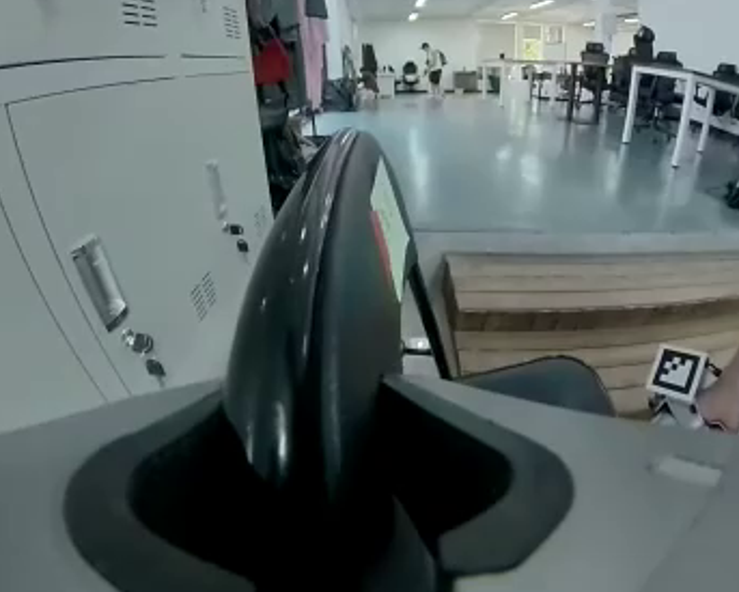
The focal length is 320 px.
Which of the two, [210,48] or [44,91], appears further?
[210,48]

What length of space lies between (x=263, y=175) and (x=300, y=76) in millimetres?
958

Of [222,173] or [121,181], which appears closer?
[121,181]

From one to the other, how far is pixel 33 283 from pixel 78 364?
98 mm

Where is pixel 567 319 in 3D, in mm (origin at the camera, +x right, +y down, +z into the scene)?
(680, 104, 1086)

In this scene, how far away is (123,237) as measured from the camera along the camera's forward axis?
0.959 ft

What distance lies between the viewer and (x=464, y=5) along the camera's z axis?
415.4 centimetres

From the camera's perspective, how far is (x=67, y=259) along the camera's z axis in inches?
8.66

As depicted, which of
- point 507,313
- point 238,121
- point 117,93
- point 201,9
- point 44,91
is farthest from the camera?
point 507,313

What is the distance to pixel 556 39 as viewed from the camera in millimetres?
4318

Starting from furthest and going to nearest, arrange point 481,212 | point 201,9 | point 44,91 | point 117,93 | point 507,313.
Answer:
point 481,212
point 507,313
point 201,9
point 117,93
point 44,91

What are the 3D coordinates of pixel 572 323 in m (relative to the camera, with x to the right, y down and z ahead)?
(0.703, 0.121, 1.096)

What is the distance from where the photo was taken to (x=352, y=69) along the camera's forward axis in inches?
183.29

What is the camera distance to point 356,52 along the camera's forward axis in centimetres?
469.3

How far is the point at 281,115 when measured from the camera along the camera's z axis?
1.094m

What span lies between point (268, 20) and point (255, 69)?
0.304 meters

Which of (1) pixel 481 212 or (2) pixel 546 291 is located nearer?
(2) pixel 546 291

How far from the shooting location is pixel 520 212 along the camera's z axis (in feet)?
4.847

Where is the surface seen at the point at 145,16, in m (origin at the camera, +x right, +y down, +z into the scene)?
(-0.262, -0.325, 0.234)

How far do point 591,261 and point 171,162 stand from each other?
1512 mm

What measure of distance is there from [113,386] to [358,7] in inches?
254.15

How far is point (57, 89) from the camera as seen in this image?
162mm

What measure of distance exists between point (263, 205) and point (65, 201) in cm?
54.2
